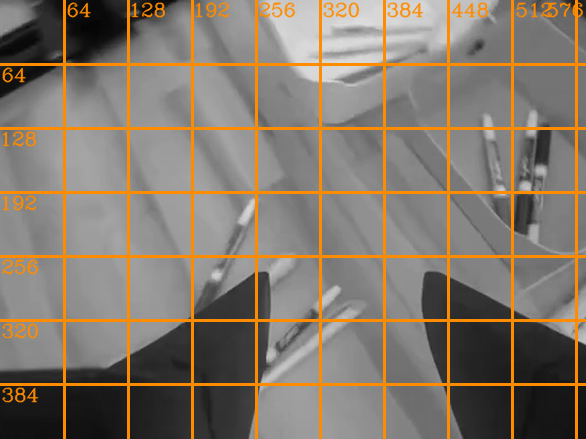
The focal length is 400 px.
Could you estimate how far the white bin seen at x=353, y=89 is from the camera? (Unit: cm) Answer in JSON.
{"estimate_cm": 36.0}
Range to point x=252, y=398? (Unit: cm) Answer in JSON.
{"estimate_cm": 8.6}
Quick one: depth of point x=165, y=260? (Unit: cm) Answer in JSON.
{"estimate_cm": 40.1}
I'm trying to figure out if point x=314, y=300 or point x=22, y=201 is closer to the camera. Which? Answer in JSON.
{"estimate": "point x=314, y=300"}
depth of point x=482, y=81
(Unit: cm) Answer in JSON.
{"estimate_cm": 39.7}
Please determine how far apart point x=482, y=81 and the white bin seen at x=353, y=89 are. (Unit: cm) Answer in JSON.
{"estimate_cm": 14.7}
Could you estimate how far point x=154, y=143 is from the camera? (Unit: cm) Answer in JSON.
{"estimate_cm": 45.5}
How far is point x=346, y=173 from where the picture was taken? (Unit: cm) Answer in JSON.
{"estimate_cm": 40.0}
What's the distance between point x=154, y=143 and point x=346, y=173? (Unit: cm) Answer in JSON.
{"estimate_cm": 22.1}
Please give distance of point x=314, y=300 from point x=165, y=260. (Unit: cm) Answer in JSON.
{"estimate_cm": 15.6}
